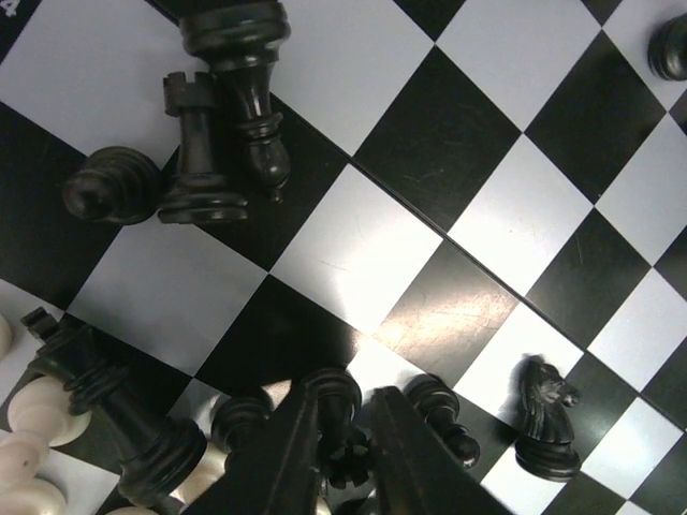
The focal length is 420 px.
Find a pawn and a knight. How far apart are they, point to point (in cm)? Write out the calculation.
Pawn: at (107, 184), depth ≈ 7.0 cm
Knight: at (545, 416), depth ≈ 11.9 cm
Gap across the image ≈ 11.4 cm
Depth gap = 11.9 − 7.0 = 4.9 cm
Straight-line distance = √(gap across the image² + depth gap²) = √(11.4² + 4.9²) = 12.4 cm
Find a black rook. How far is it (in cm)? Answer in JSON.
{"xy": [199, 149], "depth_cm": 7.9}
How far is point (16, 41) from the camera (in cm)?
7.7
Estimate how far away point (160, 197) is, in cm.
7.9
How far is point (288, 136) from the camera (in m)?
0.092
